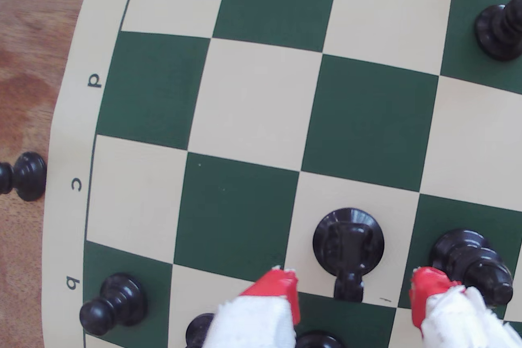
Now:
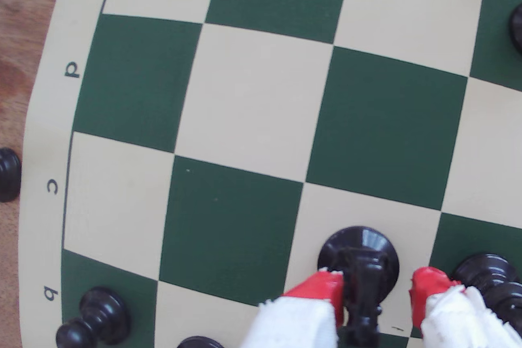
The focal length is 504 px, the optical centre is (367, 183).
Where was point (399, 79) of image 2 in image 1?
[379, 80]
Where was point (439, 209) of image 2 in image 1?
[418, 191]
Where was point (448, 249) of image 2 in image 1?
[427, 226]
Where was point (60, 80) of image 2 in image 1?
[83, 90]
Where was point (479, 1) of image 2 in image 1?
[446, 10]
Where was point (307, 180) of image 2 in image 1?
[302, 169]
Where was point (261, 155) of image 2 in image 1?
[262, 149]
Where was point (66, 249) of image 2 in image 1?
[88, 240]
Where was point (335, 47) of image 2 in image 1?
[324, 55]
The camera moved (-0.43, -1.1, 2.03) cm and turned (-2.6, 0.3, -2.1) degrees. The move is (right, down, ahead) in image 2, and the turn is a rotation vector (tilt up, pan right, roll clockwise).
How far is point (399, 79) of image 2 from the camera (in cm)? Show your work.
Match in image 1: (379, 80)
Lens distortion: small
With the camera's turn undone = (379, 80) rotated by (2.6, -0.3, 2.1) degrees = (381, 56)
Disparity in y = 56 - 79 = -23 px
Pixels from centre = 56 - 183 = -127 px
Depth = (focal length * move down - pixels from centre * move ahead) / disparity = (504 * (-1.1) - (-127) * 2.03) / (-23) = (-554.4 - (-257.81)) / (-23) = -296.59 / (-23) = 12.9 cm
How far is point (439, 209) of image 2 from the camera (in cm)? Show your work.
Match in image 1: (418, 191)
Lens distortion: small
With the camera's turn undone = (418, 191) rotated by (2.6, -0.3, 2.1) degrees = (415, 170)
Disparity in y = 170 - 209 = -39 px
Pixels from centre = 170 - 183 = -13 px
Depth = (focal length * move down - pixels from centre * move ahead) / disparity = (504 * (-1.1) - (-13) * 2.03) / (-39) = (-554.4 - (-26.39)) / (-39) = -528.01 / (-39) = 13.5 cm
